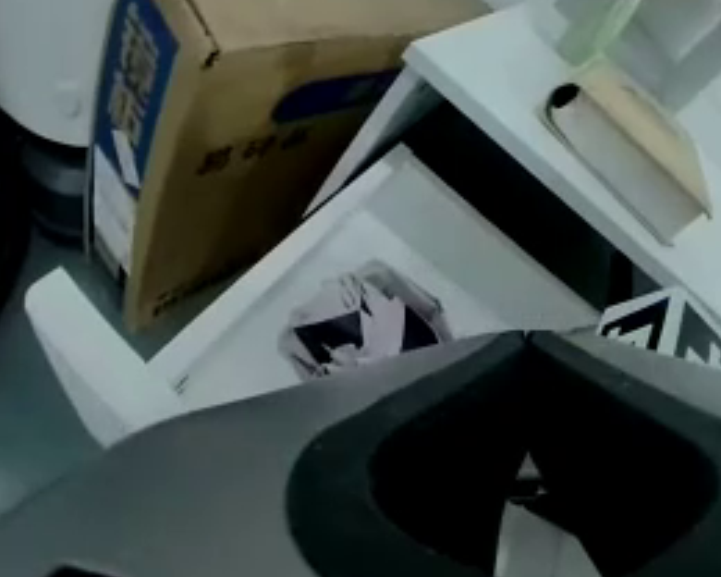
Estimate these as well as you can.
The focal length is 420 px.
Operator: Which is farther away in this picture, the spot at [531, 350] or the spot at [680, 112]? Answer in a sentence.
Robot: Between the spot at [531, 350] and the spot at [680, 112], the one lying at greater depth is the spot at [680, 112].
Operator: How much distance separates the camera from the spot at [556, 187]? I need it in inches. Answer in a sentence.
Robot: The camera sees the spot at [556, 187] at a depth of 10.8 in.
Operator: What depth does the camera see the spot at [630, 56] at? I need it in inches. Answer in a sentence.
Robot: The scene depth at the spot at [630, 56] is 24.0 in.
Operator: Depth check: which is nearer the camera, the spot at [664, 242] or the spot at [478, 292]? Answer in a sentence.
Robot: Between the spot at [664, 242] and the spot at [478, 292], the one that comes first in depth is the spot at [664, 242].
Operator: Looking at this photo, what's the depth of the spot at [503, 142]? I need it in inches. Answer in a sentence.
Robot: Relative to the camera, the spot at [503, 142] sits at a depth of 10.7 in.
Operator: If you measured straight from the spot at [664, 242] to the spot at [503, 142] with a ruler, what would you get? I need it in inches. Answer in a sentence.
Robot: Between the spot at [664, 242] and the spot at [503, 142], the distance is 6.5 in.
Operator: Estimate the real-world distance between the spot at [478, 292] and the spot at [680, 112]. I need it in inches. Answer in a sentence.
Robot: distance from the spot at [478, 292] to the spot at [680, 112] is roughly 16.5 in
